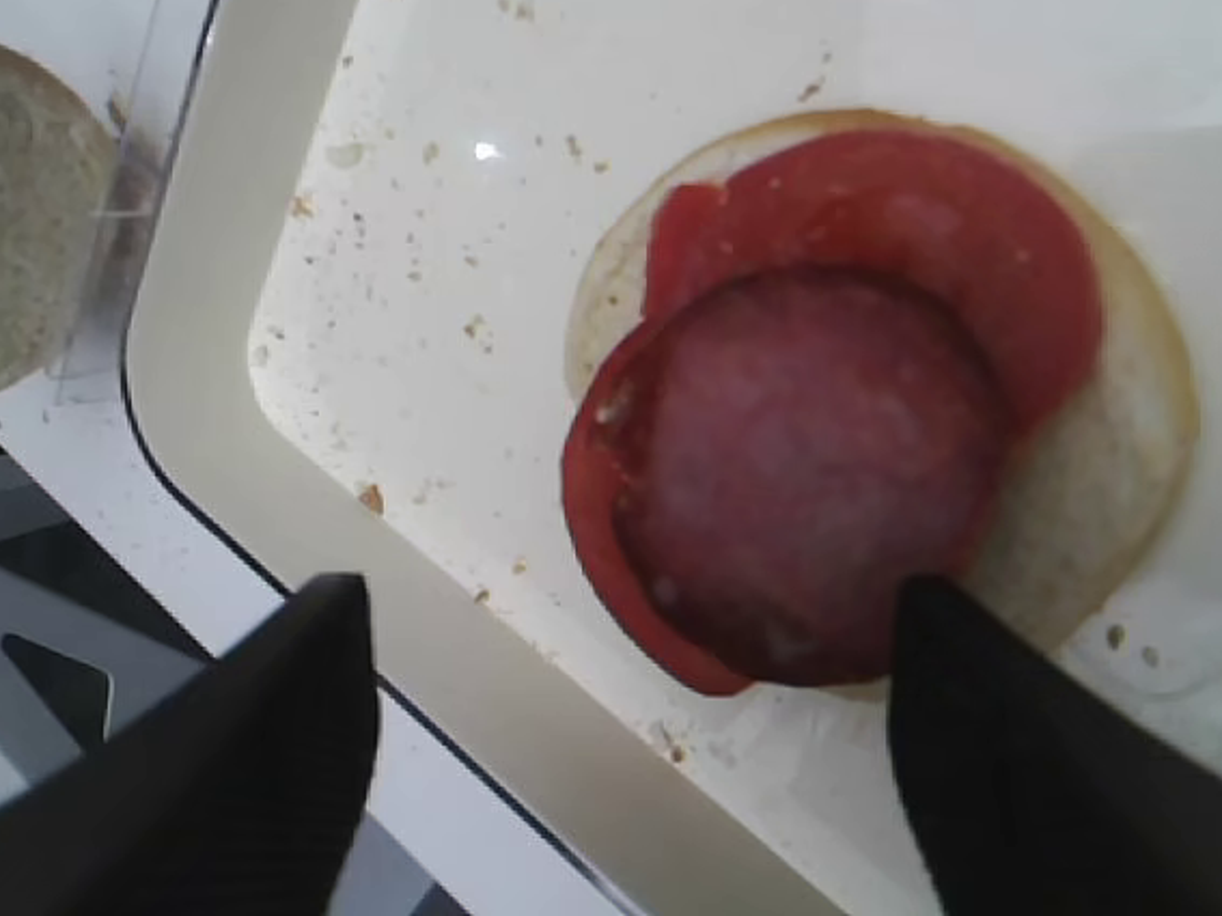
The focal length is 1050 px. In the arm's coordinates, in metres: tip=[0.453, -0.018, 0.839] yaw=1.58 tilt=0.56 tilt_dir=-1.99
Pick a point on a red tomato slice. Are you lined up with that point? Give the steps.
Red tomato slice: pixel (953, 225)
Spot straight below the gripper: (739, 577)
Offset right in the image ≈ 0.023 m
Offset up in the image ≈ 0.049 m
Image right, in the arm's axes = (cos(yaw), sin(yaw)) = (cos(1.58), sin(1.58)) = (-0.009, 1.000)
Image up, in the arm's axes = (-sin(yaw), cos(yaw)) = (-1.000, -0.009)
Move = offset right × image right + offset up × image up = 0.023 × (-0.009, 1.000) + 0.049 × (-1.000, -0.009) = (-0.049, 0.023) m
Target = tip + move = (0.453, -0.018) + (-0.049, 0.023) = (0.404, 0.005) m
Length of the move = √((-0.049)² + 0.023²) = 0.054 m
Lined up (within 0.02 m)? 0.054 ≥ 0.02, so no
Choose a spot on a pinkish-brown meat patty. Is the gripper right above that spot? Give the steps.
Pinkish-brown meat patty: pixel (813, 464)
Spot straight below the gripper: (739, 577)
Offset right in the image ≈ 0.010 m
Offset up in the image ≈ 0.017 m
Image right, in the arm's axes = (cos(yaw), sin(yaw)) = (cos(1.58), sin(1.58)) = (-0.009, 1.000)
Image up, in the arm's axes = (-sin(yaw), cos(yaw)) = (-1.000, -0.009)
Move = offset right × image right + offset up × image up = 0.010 × (-0.009, 1.000) + 0.017 × (-1.000, -0.009) = (-0.017, 0.010) m
Target = tip + move = (0.453, -0.018) + (-0.017, 0.010) = (0.436, -0.008) m
Length of the move = √((-0.017)² + 0.010²) = 0.01972 m
Lined up (within 0.02 m)? 0.01972 < 0.02, so yes
